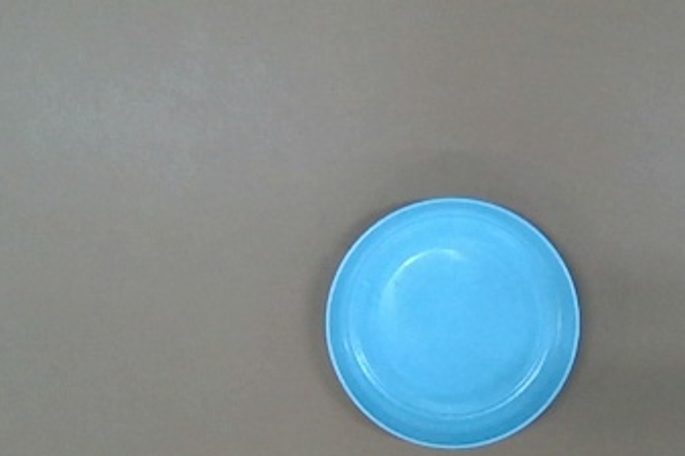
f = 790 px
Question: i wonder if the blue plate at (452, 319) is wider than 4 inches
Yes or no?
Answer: Yes

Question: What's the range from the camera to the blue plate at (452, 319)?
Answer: 64.2 centimeters

